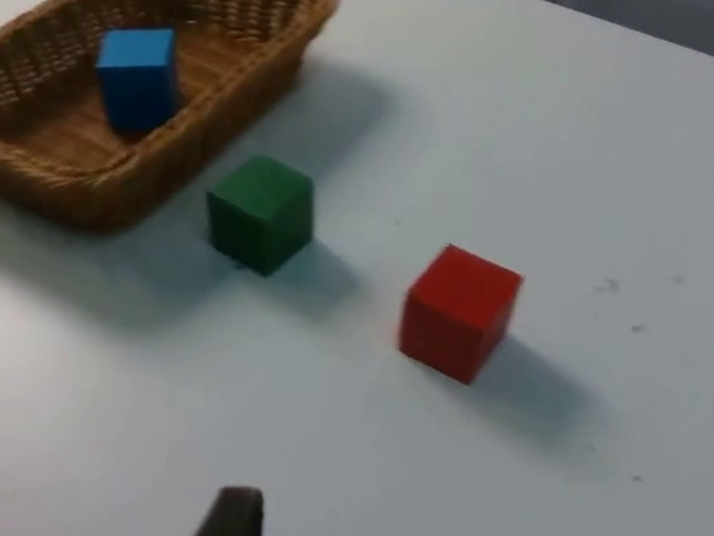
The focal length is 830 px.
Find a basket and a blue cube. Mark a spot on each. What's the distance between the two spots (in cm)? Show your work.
Basket: at (14, 104), depth: about 64.0 cm
Blue cube: at (138, 79), depth: about 59.7 cm
Difference across the image: about 10.3 cm
Depth difference = 64.0 - 59.7 = 4.3 cm
Distance = sqrt(difference across the image^2 + depth difference^2) = sqrt(10.3^2 + 4.3^2) = 11.2 cm
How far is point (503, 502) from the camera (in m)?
0.435
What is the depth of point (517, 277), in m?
0.471
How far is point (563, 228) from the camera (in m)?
0.570
